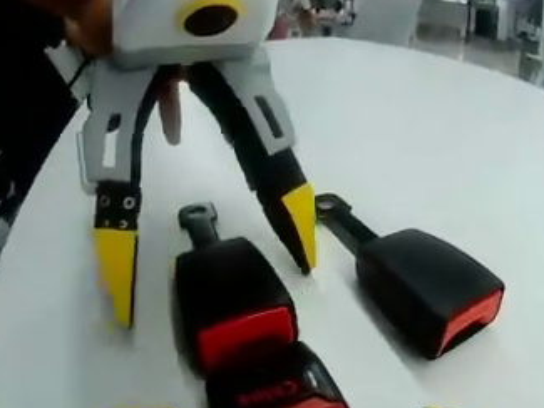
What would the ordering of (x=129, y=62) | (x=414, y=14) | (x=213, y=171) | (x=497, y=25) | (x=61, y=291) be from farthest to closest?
(x=497, y=25)
(x=414, y=14)
(x=213, y=171)
(x=61, y=291)
(x=129, y=62)

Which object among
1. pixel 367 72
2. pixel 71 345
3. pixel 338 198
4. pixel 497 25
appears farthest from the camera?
pixel 497 25

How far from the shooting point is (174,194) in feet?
1.065

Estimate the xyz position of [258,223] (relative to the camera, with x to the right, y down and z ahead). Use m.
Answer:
(-0.010, 0.014, 0.269)

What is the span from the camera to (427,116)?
48.8 centimetres

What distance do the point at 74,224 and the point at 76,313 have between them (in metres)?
0.127

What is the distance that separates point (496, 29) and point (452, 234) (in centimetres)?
553.1

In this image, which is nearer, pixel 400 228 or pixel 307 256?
pixel 307 256

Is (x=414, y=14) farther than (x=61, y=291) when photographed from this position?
Yes

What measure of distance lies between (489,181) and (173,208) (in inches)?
11.92

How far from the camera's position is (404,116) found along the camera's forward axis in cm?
48.2

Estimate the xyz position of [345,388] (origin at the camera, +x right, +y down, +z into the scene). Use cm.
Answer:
(3.4, 8.4, 14.4)

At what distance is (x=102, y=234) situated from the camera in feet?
0.532

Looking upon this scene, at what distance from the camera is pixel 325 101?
56.7 centimetres

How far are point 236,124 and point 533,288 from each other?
0.214 metres

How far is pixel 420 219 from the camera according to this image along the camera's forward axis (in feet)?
0.841

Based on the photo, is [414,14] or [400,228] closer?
[400,228]

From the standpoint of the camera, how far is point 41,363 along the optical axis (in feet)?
0.540

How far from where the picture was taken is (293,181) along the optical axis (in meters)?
0.198

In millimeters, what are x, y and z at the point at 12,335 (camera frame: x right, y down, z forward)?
(-182, 82, 184)

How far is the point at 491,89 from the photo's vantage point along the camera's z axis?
27.68 inches

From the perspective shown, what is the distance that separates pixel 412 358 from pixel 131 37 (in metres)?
0.199

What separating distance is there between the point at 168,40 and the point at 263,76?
0.216ft
